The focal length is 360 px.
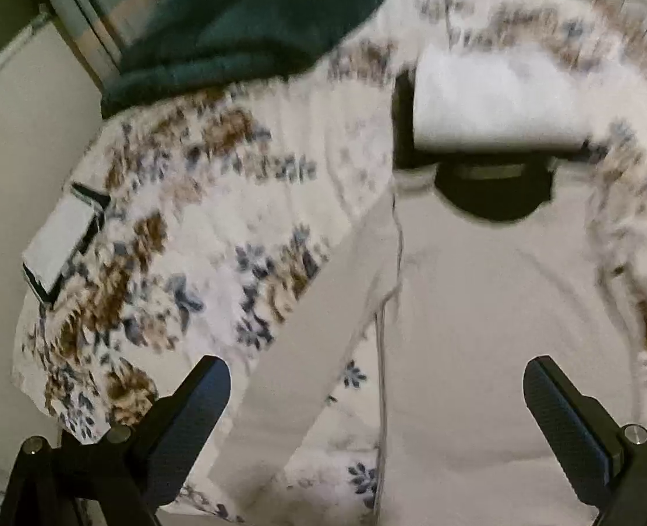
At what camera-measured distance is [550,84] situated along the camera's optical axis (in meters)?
0.362

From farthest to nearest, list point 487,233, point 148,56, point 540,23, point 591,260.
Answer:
1. point 148,56
2. point 540,23
3. point 487,233
4. point 591,260

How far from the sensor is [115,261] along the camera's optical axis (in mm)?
606

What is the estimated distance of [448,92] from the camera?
38.9 cm

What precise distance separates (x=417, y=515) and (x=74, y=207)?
92.1 centimetres

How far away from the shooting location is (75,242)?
674 millimetres

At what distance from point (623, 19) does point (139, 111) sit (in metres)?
1.391

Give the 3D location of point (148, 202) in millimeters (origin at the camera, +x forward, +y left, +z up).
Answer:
(647, 351, 116)

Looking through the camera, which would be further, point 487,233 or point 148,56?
point 148,56

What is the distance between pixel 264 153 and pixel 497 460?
555mm

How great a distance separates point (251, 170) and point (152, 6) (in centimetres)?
131.6

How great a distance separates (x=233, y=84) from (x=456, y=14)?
0.574 m

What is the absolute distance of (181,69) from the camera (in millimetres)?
768

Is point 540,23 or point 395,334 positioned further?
point 540,23

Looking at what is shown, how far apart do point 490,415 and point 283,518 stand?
24.6 centimetres

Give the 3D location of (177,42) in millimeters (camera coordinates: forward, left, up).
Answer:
(770, 413, 578)

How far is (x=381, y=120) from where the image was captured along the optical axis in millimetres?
540

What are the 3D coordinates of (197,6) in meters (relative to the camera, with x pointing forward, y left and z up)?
(0.781, 0.389, 0.717)

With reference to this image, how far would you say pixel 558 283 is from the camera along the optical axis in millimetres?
310

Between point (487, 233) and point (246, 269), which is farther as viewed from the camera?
point (246, 269)

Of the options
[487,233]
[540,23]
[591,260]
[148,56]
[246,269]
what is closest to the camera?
[591,260]

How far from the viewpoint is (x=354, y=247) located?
42.7 cm

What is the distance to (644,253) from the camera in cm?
27.7
